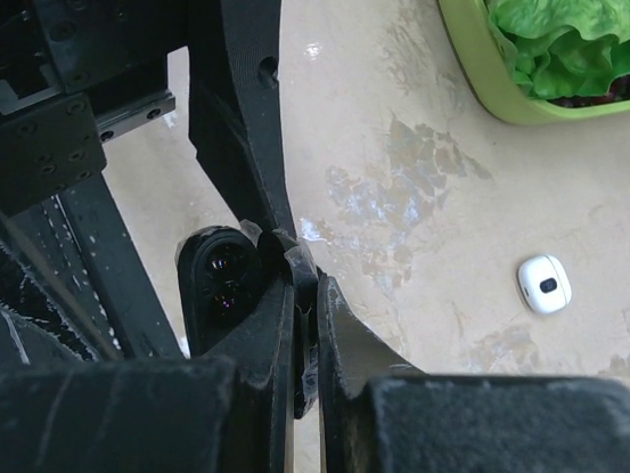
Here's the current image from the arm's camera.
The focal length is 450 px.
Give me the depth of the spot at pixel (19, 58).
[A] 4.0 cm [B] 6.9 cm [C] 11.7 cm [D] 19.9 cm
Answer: C
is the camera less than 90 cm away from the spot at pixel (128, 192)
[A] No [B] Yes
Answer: B
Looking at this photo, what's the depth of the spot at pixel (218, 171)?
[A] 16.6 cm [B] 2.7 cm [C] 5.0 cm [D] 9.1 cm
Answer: A
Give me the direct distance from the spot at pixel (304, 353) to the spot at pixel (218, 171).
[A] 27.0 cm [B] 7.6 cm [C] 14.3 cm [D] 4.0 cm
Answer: B
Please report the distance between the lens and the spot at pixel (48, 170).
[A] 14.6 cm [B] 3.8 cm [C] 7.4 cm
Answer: A
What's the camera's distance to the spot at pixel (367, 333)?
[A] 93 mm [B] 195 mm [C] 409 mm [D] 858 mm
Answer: A
